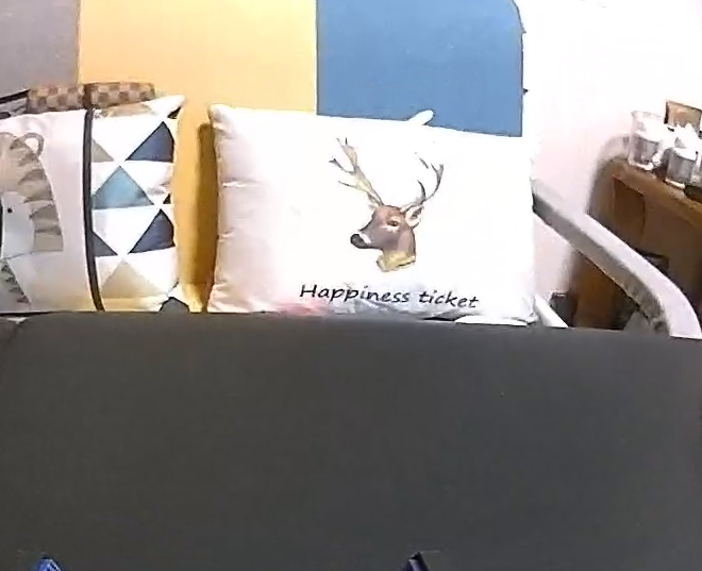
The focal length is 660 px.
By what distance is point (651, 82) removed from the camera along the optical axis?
4.677ft

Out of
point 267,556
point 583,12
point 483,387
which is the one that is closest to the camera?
point 267,556

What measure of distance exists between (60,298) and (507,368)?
650mm

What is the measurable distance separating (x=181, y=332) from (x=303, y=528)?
236 millimetres

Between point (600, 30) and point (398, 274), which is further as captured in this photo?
point (600, 30)

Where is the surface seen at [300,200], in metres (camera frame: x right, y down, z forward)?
(-0.069, -0.121, 0.931)

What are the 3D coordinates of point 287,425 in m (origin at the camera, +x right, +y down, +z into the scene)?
(-0.042, 0.095, 0.438)

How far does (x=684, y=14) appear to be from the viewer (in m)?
1.44

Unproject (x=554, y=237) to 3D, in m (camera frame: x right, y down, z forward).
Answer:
(0.494, -0.127, 1.542)

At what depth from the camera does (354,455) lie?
16.47 inches

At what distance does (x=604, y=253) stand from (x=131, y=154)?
2.263ft

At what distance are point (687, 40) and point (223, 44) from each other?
3.781 feet

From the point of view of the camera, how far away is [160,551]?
324mm

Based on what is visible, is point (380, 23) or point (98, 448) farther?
point (380, 23)

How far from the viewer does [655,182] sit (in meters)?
1.32

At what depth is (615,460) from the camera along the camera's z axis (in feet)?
1.47

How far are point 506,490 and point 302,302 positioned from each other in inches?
22.71

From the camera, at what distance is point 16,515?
329 millimetres

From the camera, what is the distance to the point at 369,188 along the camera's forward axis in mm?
949

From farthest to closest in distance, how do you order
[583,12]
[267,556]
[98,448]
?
1. [583,12]
2. [98,448]
3. [267,556]

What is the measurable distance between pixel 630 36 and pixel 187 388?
1.39m

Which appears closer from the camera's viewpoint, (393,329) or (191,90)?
(393,329)

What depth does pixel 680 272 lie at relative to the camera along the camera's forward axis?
4.947 ft
